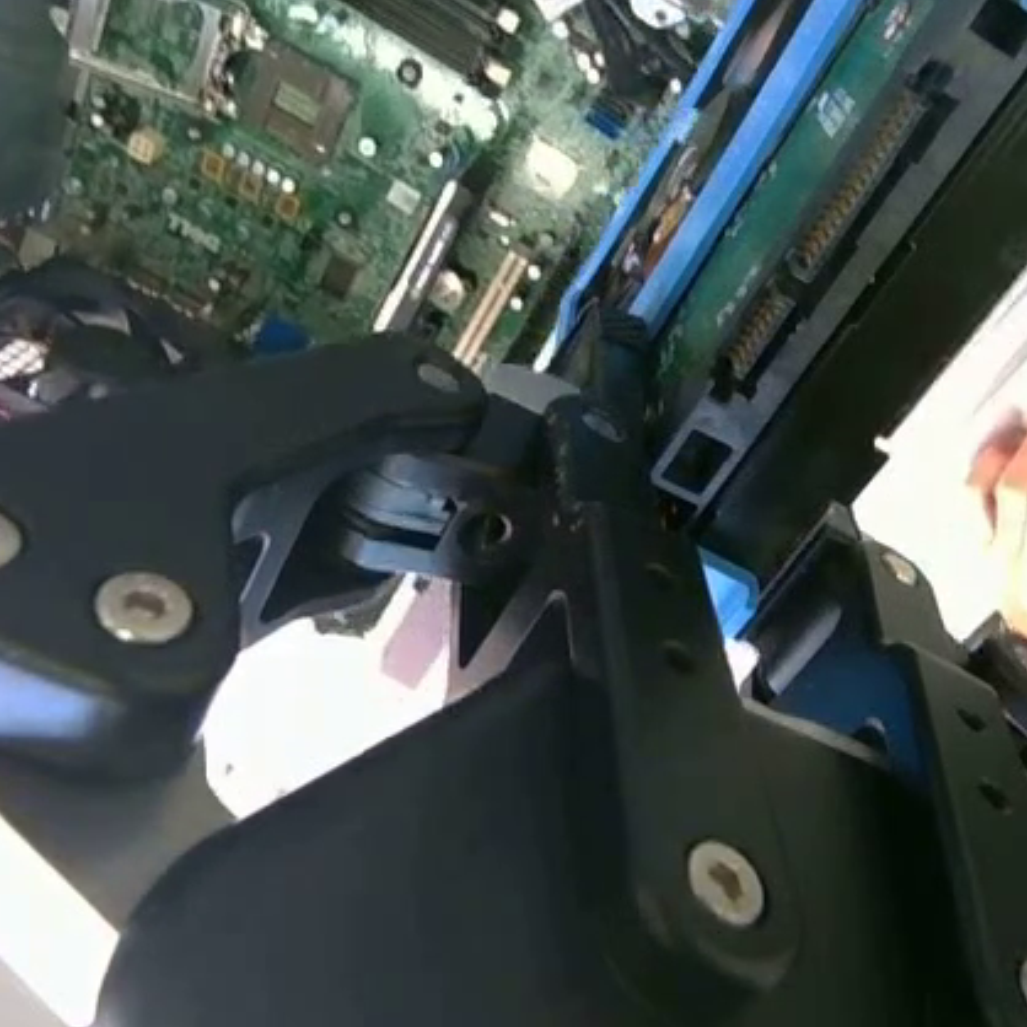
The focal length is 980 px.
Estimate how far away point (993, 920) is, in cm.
7.3
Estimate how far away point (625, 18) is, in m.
0.346
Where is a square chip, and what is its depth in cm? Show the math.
Location: (298, 104)
Edge pixels: (249, 76), (341, 127)
Size in the image = √((341 - 249)² + (127 - 76)²) = 105 px
True size ≈ 4.4 cm
Distance = focal length × true size / size in the image = 980 × 4.4 / 105 = 41.1 cm
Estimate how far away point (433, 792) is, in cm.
7.1
